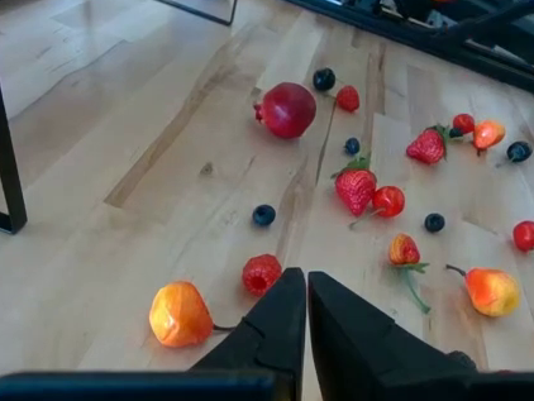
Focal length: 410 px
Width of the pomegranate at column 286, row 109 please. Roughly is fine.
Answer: Close to 5 cm.
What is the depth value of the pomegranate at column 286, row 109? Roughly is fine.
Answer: The depth is 36 cm.
